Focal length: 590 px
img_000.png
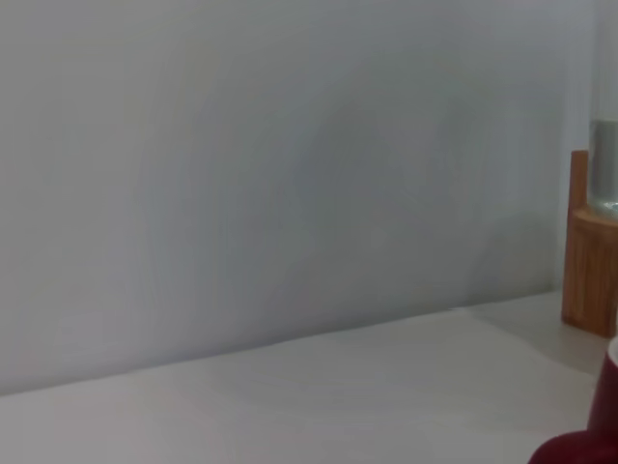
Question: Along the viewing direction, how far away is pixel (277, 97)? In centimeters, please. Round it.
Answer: 44 centimeters

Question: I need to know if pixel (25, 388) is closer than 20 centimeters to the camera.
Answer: no

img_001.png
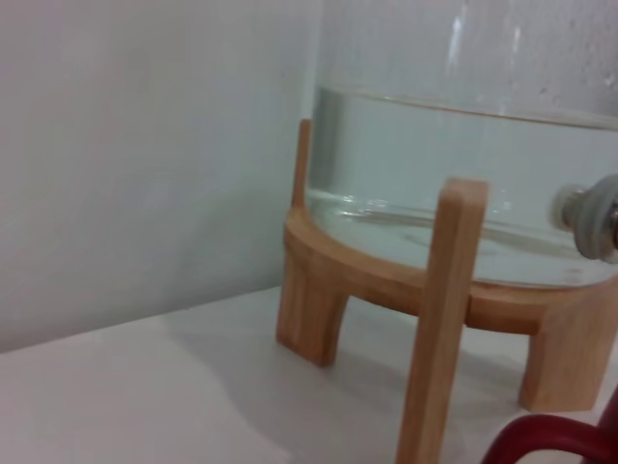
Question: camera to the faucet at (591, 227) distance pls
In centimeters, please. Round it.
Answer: 22 centimeters

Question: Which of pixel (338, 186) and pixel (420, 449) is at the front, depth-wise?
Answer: pixel (420, 449)

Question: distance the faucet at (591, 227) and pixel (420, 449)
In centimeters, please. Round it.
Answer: 10 centimeters

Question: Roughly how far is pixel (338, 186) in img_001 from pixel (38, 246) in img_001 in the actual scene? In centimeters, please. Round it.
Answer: 18 centimeters

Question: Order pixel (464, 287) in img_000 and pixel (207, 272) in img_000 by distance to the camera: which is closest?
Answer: pixel (207, 272) in img_000

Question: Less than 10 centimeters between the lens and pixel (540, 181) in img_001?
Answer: no

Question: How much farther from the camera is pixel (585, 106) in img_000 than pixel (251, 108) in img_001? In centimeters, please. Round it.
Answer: 16 centimeters

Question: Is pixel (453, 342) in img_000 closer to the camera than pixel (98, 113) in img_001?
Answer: no

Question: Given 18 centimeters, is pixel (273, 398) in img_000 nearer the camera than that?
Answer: no

